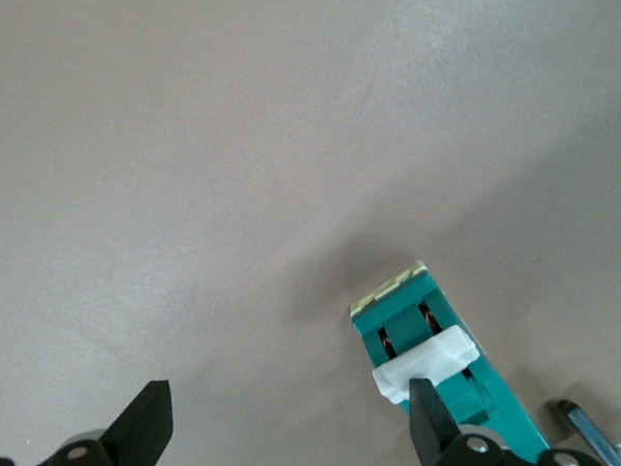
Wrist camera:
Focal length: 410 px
Estimate the camera's range to the point at x=334, y=366. (in millimeters) No need to be exact.
Answer:
It's about 219 mm away.
Which is nearer to us in this shot, the point at x=597, y=136 or the point at x=79, y=399?
Answer:
That would be the point at x=597, y=136.
I want to know how far the point at x=119, y=284 is from the camera. (in millimeters) No need to be exact.
Answer:
It's about 229 mm away.
